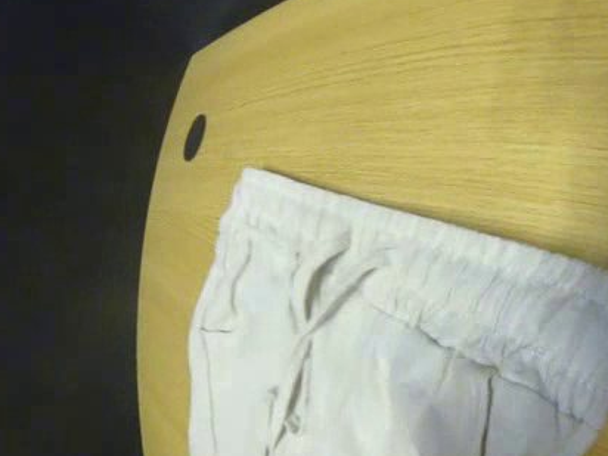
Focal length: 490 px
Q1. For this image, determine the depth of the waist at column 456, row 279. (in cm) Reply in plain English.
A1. 17.3 centimeters from the camera.

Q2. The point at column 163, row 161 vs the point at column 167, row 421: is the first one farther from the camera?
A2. Yep

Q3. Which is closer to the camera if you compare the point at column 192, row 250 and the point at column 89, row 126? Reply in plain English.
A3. The point at column 192, row 250 is closest.

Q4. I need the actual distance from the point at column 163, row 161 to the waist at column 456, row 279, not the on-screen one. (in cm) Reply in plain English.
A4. That's roughly 50.1 centimeters.

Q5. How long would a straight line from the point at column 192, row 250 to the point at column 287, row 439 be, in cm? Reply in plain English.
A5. Close to 24.7 centimeters.

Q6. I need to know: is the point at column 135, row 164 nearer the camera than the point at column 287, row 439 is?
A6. Nope

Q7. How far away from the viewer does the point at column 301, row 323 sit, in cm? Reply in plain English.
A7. The depth is 24.4 centimeters.

